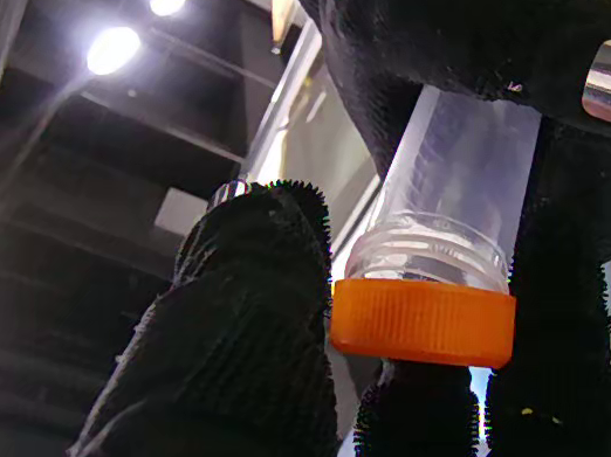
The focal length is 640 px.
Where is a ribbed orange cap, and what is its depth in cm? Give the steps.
Pixel: (403, 319)
Opposite edges: (419, 361), (426, 282)
Size in the image = sqrt((426 - 419)**2 + (361 - 282)**2) = 79 px
Real size ~ 1.5 cm
Depth = focal length * real size / size in the image = 640 * 1.5 / 79 = 12.2 cm
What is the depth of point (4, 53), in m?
1.154
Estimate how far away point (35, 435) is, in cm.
284.9
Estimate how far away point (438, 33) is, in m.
0.143
